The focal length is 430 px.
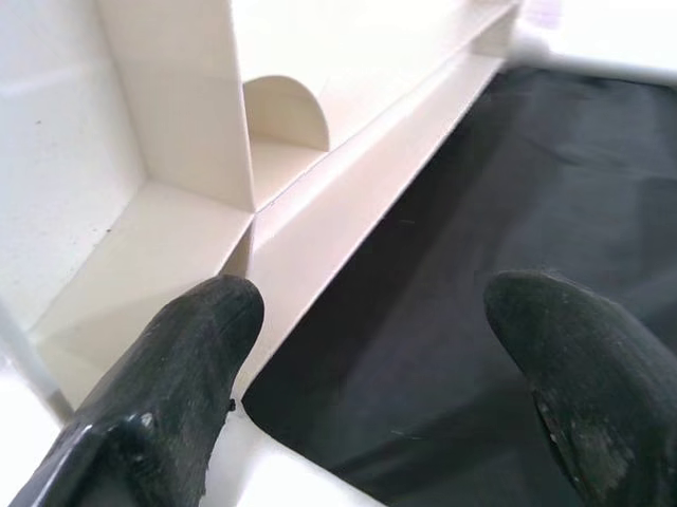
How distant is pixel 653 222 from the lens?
0.242 meters

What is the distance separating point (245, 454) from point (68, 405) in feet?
0.147

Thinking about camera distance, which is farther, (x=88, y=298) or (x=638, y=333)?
(x=88, y=298)

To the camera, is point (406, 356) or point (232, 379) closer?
point (232, 379)

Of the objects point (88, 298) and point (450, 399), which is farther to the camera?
point (450, 399)

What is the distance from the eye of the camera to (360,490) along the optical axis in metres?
0.129

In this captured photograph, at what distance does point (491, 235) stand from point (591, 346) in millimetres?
179

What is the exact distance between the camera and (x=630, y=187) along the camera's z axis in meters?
0.272

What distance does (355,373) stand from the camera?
0.545 ft

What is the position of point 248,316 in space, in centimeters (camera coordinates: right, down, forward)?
(-1.9, 1.4, 9.2)

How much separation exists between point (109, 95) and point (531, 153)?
29.4 cm

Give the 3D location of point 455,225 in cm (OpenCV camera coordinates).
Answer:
(6.7, -1.3, 24.6)

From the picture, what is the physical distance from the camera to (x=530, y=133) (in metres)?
0.342

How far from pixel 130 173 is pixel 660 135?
382 mm

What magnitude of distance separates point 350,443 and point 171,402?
98 mm

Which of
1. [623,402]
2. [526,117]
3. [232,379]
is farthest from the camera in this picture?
[526,117]

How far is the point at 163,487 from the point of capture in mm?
61

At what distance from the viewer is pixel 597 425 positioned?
0.064 meters

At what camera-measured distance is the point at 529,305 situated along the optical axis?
0.084m

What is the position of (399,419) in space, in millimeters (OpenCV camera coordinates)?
(22, 61, 151)

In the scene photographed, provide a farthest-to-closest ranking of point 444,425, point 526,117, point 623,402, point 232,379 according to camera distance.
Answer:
point 526,117 → point 444,425 → point 232,379 → point 623,402

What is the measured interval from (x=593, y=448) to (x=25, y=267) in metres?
0.113

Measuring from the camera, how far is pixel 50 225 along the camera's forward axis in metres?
0.095
